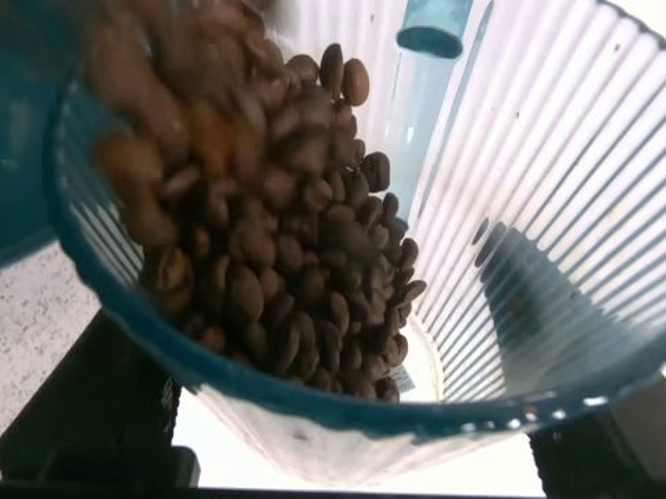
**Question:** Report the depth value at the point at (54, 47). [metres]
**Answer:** 0.115m.

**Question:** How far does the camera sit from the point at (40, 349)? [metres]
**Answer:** Somewhere near 0.245m.

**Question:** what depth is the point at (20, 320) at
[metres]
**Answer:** It's roughly 0.218m from the lens.

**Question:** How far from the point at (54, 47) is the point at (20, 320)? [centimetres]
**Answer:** Close to 16.1cm.

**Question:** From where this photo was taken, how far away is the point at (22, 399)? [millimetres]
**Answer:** Depth: 250mm.

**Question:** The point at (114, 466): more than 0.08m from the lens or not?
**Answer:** No.

